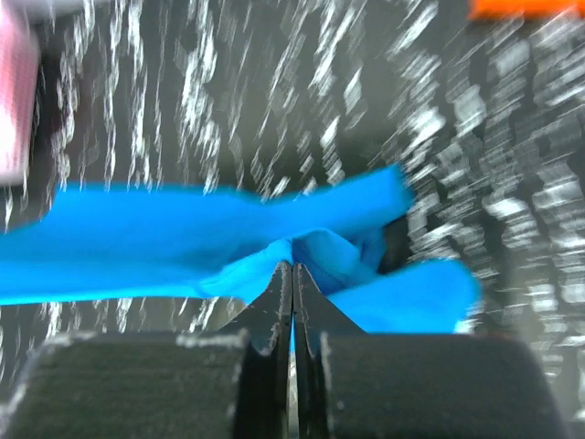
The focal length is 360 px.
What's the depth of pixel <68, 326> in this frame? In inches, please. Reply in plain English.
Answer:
22.3 in.
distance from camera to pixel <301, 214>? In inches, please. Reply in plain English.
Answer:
Maybe 18.0 in.
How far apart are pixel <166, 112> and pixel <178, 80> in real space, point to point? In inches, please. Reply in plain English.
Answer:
Around 2.0 in, point to point.
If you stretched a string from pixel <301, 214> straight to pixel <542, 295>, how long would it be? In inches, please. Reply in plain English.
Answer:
It comes to 11.2 in.
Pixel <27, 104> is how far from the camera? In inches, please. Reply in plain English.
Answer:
Maybe 25.0 in.
